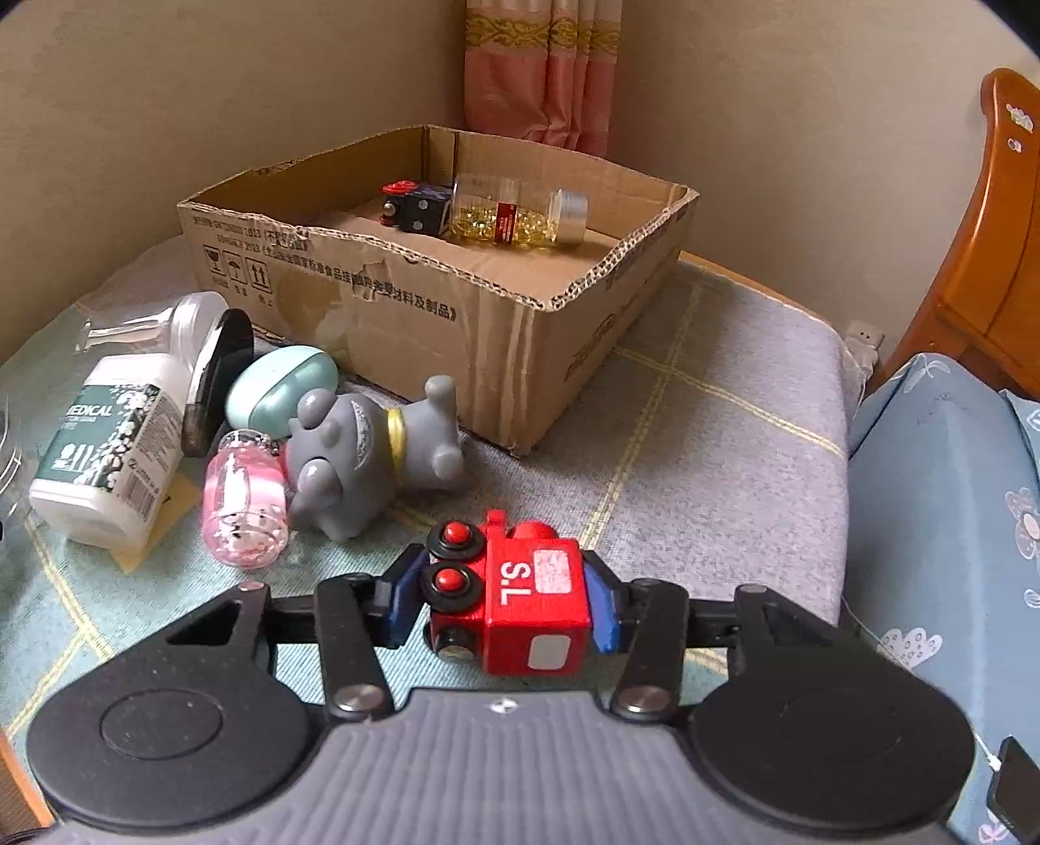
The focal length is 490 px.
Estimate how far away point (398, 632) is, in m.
0.100
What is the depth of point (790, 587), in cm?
17.4
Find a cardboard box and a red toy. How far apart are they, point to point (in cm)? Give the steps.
Cardboard box: at (290, 238), depth ≈ 18.6 cm
Red toy: at (507, 600), depth ≈ 11.4 cm
Gap in the image plane ≈ 16.0 cm
Depth gap = 18.6 - 11.4 = 7.2 cm
Straight-line distance = √(gap in the image plane² + depth gap²) = √(16.0² + 7.2²) = 17.5 cm
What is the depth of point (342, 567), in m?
0.169
